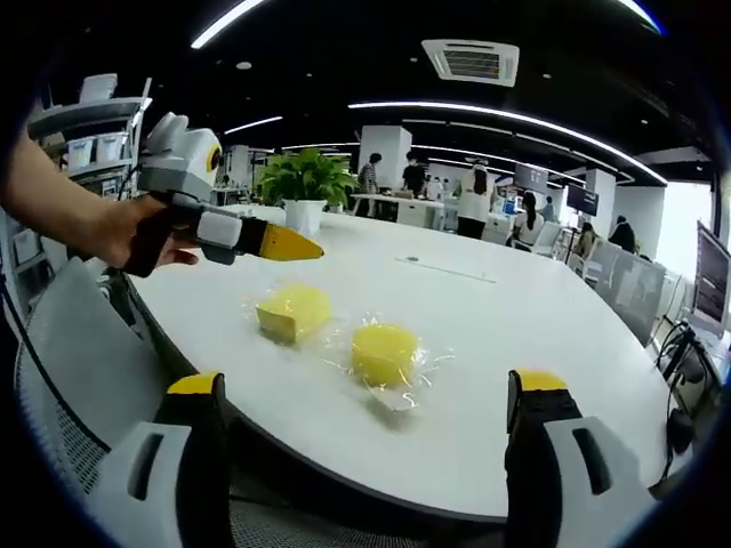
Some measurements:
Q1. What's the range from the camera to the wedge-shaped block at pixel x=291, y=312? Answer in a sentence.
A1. Relative to the camera, the wedge-shaped block at pixel x=291, y=312 sits at a depth of 30.5 cm.

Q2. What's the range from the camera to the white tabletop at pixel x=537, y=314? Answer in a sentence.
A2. Relative to the camera, the white tabletop at pixel x=537, y=314 sits at a depth of 42.1 cm.

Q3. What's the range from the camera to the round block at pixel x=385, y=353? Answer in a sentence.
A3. Relative to the camera, the round block at pixel x=385, y=353 sits at a depth of 25.4 cm.

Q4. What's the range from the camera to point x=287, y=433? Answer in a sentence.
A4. Relative to the camera, point x=287, y=433 sits at a depth of 17.6 cm.

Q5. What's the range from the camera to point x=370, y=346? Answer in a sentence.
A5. Relative to the camera, point x=370, y=346 sits at a depth of 26.4 cm.

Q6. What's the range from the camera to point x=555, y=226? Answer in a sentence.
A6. Relative to the camera, point x=555, y=226 sits at a depth of 206.1 cm.

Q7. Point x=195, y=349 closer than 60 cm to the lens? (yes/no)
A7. Yes.

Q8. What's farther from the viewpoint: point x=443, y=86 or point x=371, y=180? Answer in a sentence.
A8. As for point x=443, y=86 and point x=371, y=180, the farther away is point x=371, y=180.

